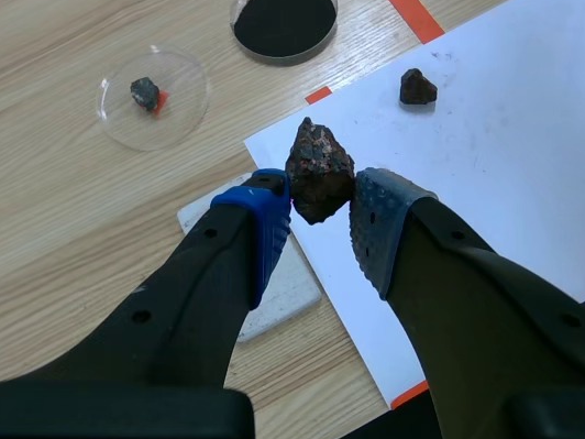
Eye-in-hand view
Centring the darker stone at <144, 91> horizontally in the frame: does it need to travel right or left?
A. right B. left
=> A
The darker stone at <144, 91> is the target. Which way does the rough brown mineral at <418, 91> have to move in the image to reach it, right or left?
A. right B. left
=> B
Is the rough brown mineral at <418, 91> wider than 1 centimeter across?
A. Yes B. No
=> A
